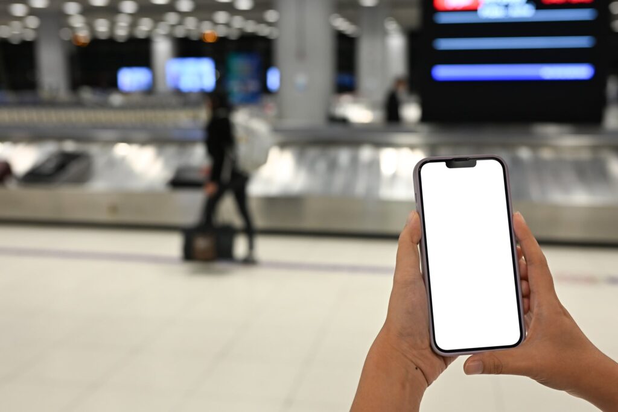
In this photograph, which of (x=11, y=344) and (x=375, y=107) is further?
(x=375, y=107)

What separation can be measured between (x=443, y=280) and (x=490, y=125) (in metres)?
8.32

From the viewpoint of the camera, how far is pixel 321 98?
37.0ft

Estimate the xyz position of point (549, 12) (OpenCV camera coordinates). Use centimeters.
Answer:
(333, -267, 838)

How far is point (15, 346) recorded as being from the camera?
13.7ft

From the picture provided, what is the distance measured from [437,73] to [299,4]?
3.11 m

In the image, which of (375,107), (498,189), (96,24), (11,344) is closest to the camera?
(498,189)

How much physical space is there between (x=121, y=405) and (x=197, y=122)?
13.9 meters

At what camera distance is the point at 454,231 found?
137 centimetres

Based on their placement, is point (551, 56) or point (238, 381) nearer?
point (238, 381)

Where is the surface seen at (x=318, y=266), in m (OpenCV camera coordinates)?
(0.11, 0.64, 6.40)

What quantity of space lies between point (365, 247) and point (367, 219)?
46cm

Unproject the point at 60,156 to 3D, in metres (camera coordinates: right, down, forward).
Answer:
(-3.70, -0.74, 9.00)

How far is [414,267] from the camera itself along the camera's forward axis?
1.22 metres

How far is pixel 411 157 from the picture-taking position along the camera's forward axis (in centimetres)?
854

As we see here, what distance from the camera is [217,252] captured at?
20.5ft

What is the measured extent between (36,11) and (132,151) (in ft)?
60.7

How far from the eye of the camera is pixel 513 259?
53.4 inches

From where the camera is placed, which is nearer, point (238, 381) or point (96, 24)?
point (238, 381)

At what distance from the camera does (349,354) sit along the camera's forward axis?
4023mm

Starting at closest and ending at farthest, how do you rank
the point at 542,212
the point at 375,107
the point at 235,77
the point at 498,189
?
1. the point at 498,189
2. the point at 542,212
3. the point at 375,107
4. the point at 235,77

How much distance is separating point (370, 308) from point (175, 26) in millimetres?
29269

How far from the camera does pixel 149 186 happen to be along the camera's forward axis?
8680 mm
